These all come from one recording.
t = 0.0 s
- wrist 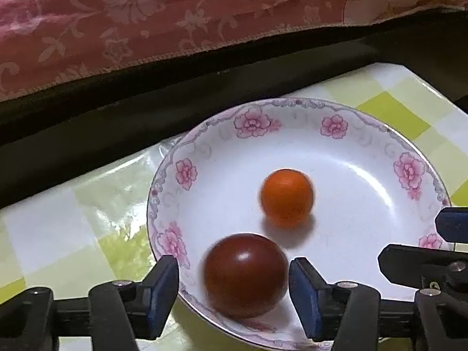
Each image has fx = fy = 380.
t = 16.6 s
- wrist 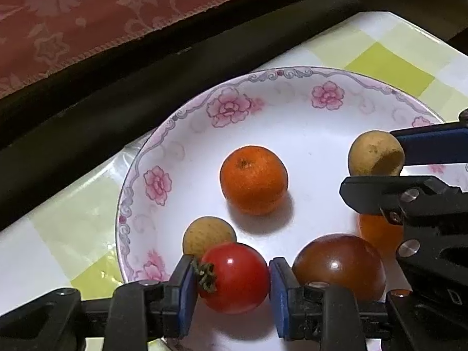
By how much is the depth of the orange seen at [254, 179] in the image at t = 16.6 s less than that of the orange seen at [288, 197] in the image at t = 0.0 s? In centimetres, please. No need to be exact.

4 cm.

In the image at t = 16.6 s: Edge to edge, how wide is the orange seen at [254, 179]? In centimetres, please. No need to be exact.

Around 3 cm.

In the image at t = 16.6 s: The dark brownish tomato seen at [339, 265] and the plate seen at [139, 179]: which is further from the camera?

The plate.

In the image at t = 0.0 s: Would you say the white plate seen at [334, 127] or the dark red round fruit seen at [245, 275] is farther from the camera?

The white plate.

